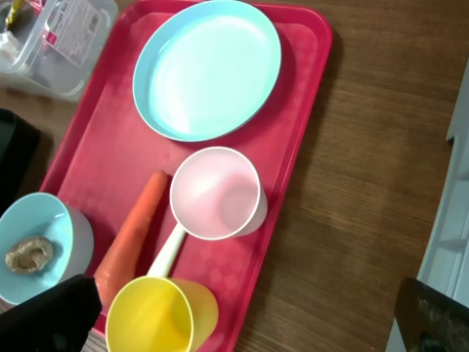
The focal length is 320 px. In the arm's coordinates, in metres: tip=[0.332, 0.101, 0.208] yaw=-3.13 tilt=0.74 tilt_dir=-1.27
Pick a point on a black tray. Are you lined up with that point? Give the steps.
Black tray: at (14, 147)
Going straight down, the gripper lands at: (303, 274)
Gap right in the image ≈ -0.361 m
Gap up in the image ≈ 0.152 m
Image right, in the arm's axes = (cos(yaw), sin(yaw)) = (cos(-3.13), sin(-3.13)) = (-1.000, -0.012)
Image up, in the arm's axes = (-sin(yaw), cos(yaw)) = (0.012, -1.000)
Move = gap right · image right + gap up · image up = -0.361 · (-1.000, -0.012) + 0.152 · (0.012, -1.000) = (0.363, -0.148) m
Goal = tip + move = (0.332, 0.101) + (0.363, -0.148) = (0.695, -0.047) m
Length of the move = √(0.363² + (-0.148)²) = 0.392 m
Lined up (within 0.02 m)? 0.392 ≥ 0.02, so no
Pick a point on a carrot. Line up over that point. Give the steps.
Carrot: at (117, 265)
Going straight down, the gripper lands at: (303, 274)
Gap right in the image ≈ -0.186 m
Gap up in the image ≈ 0.007 m
Image right, in the arm's axes = (cos(yaw), sin(yaw)) = (cos(-3.13), sin(-3.13)) = (-1.000, -0.012)
Image up, in the arm's axes = (-sin(yaw), cos(yaw)) = (0.012, -1.000)
Move = gap right · image right + gap up · image up = -0.186 · (-1.000, -0.012) + 0.007 · (0.012, -1.000) = (0.186, -0.005) m
Goal = tip + move = (0.332, 0.101) + (0.186, -0.005) = (0.518, 0.096) m
Length of the move = √(0.186² + (-0.005)²) = 0.186 m
Lined up to begin with (within 0.02 m)? 0.186 ≥ 0.02, so no
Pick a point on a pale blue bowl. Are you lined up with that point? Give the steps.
Pale blue bowl: at (37, 215)
Going straight down, the gripper lands at: (303, 274)
Gap right in the image ≈ -0.314 m
Gap up in the image ≈ 0.064 m
Image right, in the arm's axes = (cos(yaw), sin(yaw)) = (cos(-3.13), sin(-3.13)) = (-1.000, -0.012)
Image up, in the arm's axes = (-sin(yaw), cos(yaw)) = (0.012, -1.000)
Move = gap right · image right + gap up · image up = -0.314 · (-1.000, -0.012) + 0.064 · (0.012, -1.000) = (0.315, -0.060) m
Goal = tip + move = (0.332, 0.101) + (0.315, -0.060) = (0.647, 0.041) m
Length of the move = √(0.315² + (-0.060)²) = 0.321 m
Lined up (within 0.02 m)? 0.321 ≥ 0.02, so no
